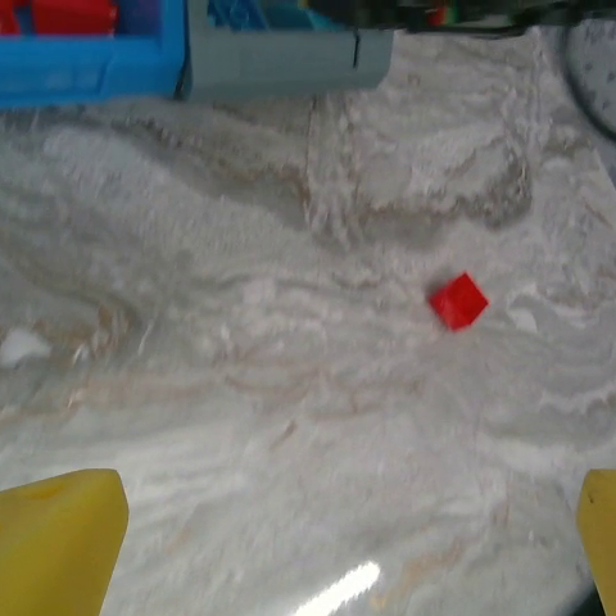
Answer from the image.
| the small red plastic brick at pixel column 458, row 302 from gripper fingertips | 0.294 m |
| lateral move to align with the grey bin at pixel column 241, row 64 | 0.066 m to the left |
| TCP to the grey bin at pixel column 241, row 64 along tool axis | 0.266 m |
| wrist image vertical delta from the gripper axis to the grey bin at pixel column 241, row 64 | 0.074 m up |
